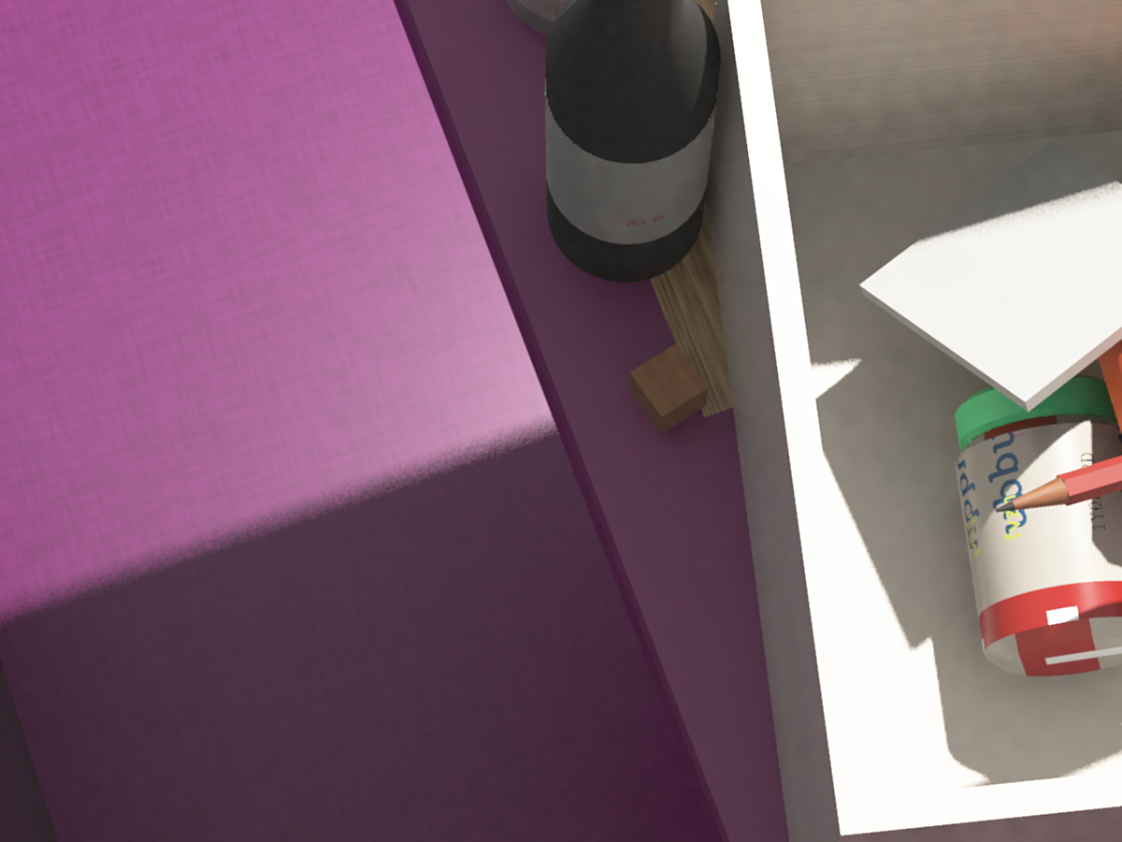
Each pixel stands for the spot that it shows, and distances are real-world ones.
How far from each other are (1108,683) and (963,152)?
0.214m

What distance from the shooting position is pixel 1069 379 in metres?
1.069

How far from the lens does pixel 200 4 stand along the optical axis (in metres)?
2.047

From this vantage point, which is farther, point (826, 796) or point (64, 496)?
point (64, 496)

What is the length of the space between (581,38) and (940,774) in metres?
0.299

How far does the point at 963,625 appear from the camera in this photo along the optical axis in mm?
1141

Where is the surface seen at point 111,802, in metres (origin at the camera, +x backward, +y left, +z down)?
(-1.881, 0.271, 0.230)

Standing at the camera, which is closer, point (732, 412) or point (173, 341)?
point (732, 412)

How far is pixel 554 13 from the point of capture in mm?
1197

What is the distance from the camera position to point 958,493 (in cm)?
115.7

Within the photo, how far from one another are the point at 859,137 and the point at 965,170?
4.6 centimetres

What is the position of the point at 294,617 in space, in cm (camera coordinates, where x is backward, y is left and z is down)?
(-191.7, 16.4, 12.1)

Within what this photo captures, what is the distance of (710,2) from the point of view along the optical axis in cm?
122.3

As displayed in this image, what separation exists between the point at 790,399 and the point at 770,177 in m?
0.076

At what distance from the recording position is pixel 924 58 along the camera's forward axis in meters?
1.119

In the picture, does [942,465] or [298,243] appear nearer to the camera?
[942,465]

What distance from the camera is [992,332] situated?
3.572 ft
